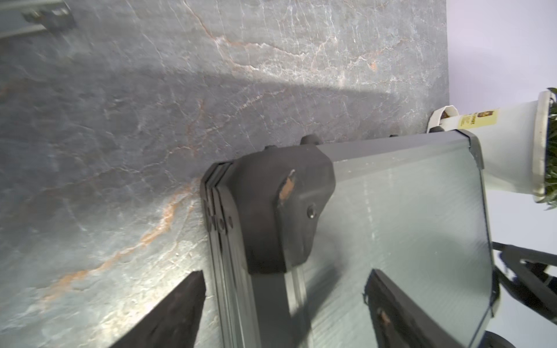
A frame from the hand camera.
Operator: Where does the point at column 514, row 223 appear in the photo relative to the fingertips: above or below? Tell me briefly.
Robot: The point at column 514, row 223 appears above the fingertips in the photo.
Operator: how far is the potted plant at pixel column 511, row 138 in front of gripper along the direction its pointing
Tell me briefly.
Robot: Estimated 22.5 cm.
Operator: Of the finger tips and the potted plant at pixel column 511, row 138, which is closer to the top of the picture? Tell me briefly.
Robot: The potted plant at pixel column 511, row 138 is closer to the top edge than the finger tips.
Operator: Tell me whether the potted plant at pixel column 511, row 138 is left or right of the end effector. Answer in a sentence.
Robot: For the potted plant at pixel column 511, row 138, it's right.
